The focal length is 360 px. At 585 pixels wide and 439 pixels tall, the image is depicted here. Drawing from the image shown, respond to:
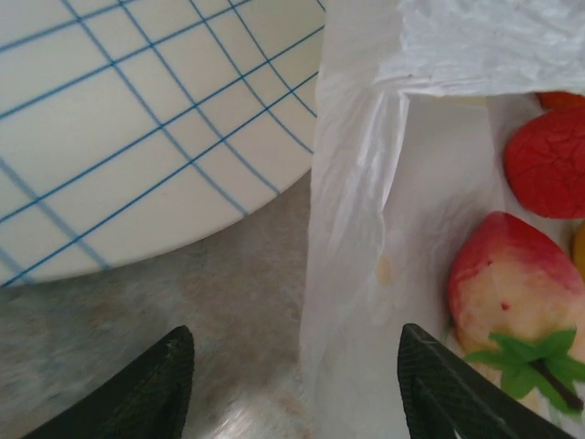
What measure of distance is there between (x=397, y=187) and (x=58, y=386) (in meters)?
0.13

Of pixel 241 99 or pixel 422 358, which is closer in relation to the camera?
pixel 422 358

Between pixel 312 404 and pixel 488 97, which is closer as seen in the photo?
pixel 312 404

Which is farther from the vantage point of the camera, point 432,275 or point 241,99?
point 432,275

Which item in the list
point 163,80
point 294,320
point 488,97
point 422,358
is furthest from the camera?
point 488,97

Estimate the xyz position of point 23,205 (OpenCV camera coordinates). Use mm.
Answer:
(-59, -3, 78)

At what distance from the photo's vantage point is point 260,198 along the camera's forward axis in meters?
0.11

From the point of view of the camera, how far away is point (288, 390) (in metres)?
0.12

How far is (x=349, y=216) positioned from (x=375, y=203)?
0.047ft

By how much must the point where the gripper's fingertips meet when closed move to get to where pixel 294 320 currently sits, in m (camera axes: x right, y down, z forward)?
(0.000, 0.001, 0.025)

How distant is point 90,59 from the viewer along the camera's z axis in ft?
0.30

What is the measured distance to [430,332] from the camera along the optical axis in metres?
0.16

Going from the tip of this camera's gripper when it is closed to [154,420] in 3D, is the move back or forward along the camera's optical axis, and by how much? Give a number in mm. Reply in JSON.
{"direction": "back", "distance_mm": 21}

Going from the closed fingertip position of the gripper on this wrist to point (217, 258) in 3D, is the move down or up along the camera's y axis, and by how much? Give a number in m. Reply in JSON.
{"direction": "up", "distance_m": 0.022}

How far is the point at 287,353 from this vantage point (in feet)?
0.39

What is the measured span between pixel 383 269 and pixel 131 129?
0.10 m

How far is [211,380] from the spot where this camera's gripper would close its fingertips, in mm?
29

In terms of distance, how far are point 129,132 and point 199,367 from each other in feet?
0.22

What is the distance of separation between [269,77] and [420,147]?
8.3 centimetres

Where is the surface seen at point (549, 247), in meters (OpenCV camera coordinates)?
(0.104, 0.011, 0.142)

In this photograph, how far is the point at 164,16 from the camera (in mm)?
102

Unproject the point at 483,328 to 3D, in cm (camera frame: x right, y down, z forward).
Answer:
(7.5, 4.2, 13.9)

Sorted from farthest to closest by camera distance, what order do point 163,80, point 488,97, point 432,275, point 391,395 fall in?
point 488,97 > point 432,275 > point 391,395 > point 163,80

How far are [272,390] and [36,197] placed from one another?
3.37 inches

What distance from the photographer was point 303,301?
0.12 m

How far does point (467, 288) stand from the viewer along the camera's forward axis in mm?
146

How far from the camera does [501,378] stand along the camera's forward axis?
140 millimetres
